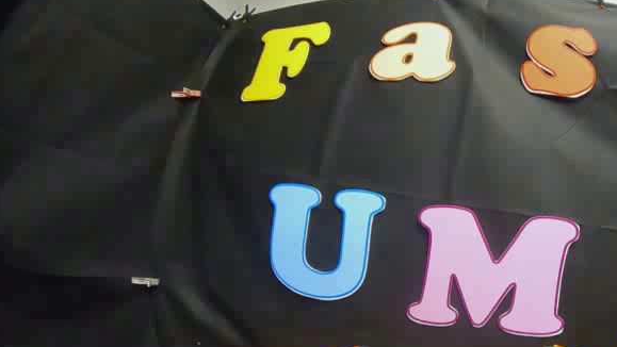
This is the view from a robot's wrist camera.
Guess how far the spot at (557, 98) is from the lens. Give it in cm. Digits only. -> 62.4
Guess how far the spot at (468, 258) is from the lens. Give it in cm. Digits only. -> 62.9
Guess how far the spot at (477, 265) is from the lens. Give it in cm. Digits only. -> 61.5
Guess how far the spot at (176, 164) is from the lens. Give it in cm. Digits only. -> 119.0
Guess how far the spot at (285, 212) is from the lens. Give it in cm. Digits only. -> 90.7
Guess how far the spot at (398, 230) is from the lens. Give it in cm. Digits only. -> 72.8
